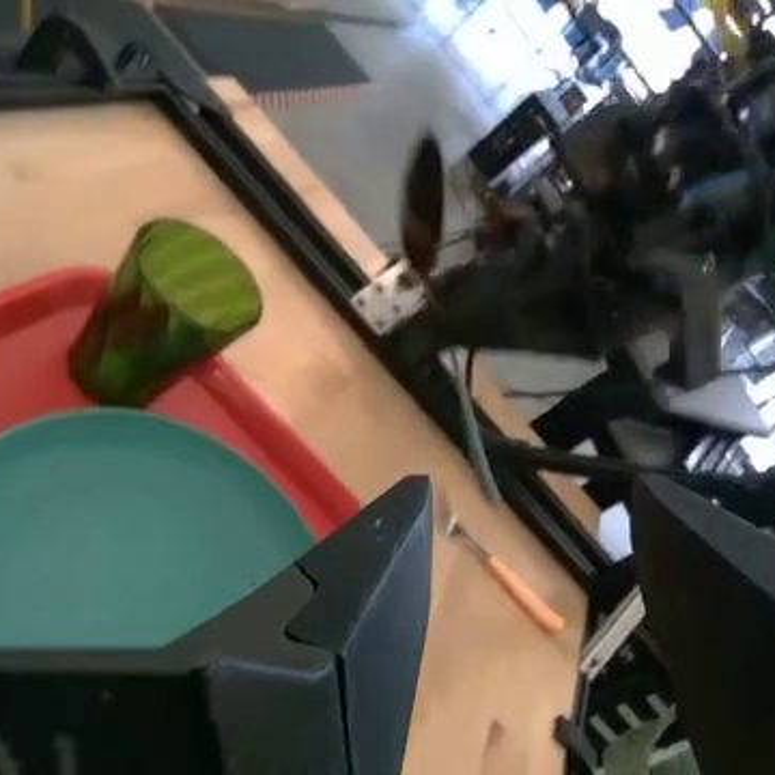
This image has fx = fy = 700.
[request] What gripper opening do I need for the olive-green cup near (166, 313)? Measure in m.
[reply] Something like 0.075 m.
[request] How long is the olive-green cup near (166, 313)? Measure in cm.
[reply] Around 12.5 cm, longest side.
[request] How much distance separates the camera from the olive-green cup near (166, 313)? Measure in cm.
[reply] Looks like 39.8 cm.
